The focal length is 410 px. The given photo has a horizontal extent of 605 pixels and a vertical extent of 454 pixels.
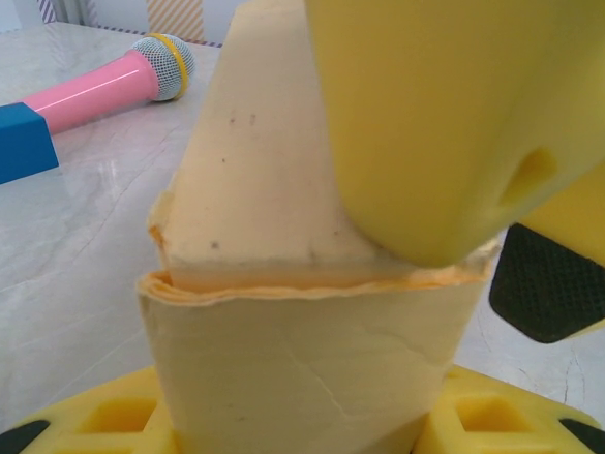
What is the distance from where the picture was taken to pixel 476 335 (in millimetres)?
170

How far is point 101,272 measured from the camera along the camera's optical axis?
0.590 ft

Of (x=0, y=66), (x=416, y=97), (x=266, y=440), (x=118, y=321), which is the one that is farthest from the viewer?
(x=0, y=66)

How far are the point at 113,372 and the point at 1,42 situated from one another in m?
0.481

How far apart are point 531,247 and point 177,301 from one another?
0.254 feet

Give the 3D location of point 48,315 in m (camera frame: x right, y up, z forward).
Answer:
(-0.101, -0.035, 0.159)

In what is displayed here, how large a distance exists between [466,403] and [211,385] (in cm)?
4.3

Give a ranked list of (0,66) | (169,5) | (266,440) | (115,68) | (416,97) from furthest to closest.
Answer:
(169,5) > (0,66) > (115,68) > (266,440) > (416,97)

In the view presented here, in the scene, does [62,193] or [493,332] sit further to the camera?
[62,193]

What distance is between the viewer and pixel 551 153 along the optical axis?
3.3 cm

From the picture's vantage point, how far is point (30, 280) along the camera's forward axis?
172 millimetres

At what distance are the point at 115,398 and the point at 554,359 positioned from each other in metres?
0.166

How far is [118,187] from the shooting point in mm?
235

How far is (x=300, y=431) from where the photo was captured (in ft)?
0.191

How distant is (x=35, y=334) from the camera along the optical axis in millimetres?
151

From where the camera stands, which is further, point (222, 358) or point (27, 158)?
point (27, 158)

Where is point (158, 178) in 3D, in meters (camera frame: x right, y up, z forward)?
(-0.088, 0.030, 0.247)

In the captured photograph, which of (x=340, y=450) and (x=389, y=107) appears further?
(x=340, y=450)

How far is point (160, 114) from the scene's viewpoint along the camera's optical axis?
32.4cm

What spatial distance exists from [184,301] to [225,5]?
1.956ft

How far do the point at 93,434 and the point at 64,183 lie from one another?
0.702ft

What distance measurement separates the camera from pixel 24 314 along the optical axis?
15.8 centimetres

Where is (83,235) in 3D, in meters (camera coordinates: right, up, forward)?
(-0.108, -0.004, 0.199)
